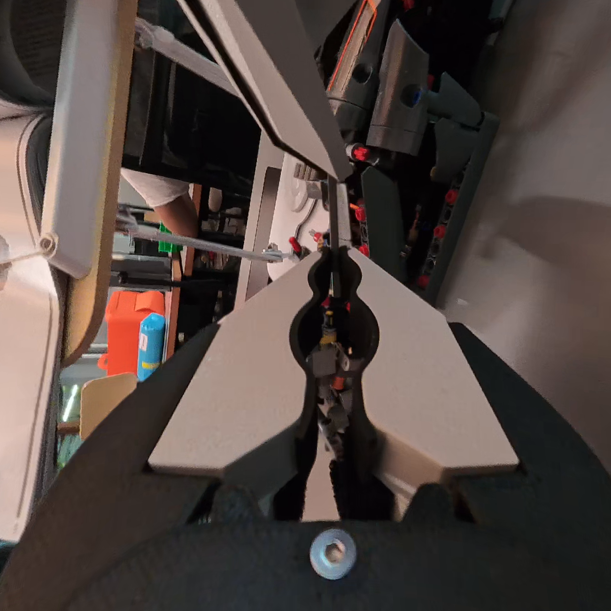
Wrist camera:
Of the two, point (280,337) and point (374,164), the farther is point (374,164).
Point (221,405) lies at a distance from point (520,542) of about 0.054 m.
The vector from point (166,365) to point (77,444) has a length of 5.337 m.
